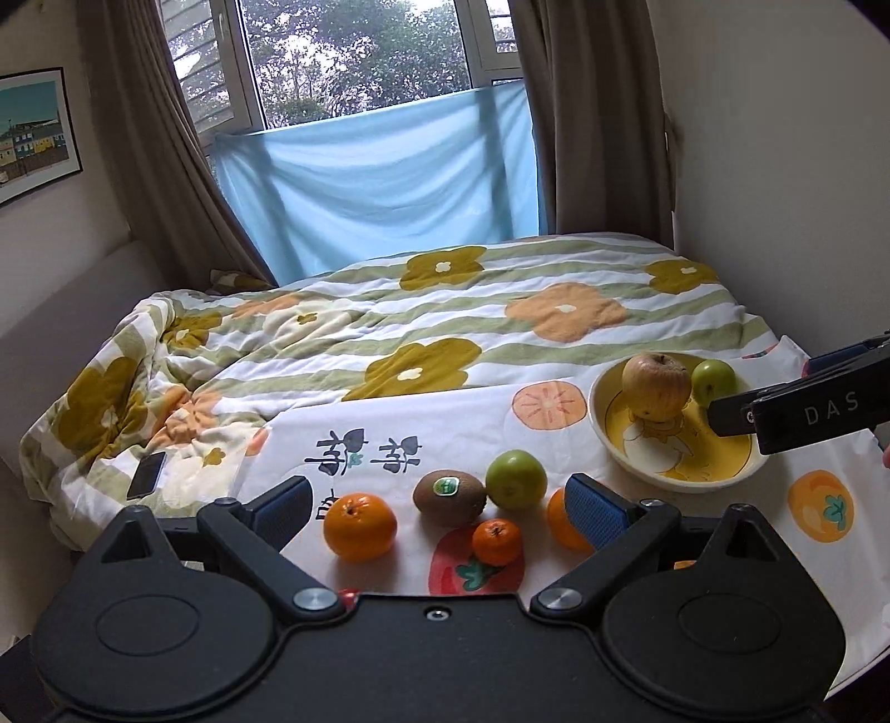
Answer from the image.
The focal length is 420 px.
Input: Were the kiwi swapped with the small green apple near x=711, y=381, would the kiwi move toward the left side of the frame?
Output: no
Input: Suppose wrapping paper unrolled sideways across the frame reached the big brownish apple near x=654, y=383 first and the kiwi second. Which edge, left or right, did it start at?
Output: right
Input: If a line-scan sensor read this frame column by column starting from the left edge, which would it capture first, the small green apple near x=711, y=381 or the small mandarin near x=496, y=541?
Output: the small mandarin
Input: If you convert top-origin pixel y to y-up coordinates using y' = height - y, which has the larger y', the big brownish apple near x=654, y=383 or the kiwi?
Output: the big brownish apple
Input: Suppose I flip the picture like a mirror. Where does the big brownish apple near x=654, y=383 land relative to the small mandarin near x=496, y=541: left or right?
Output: left
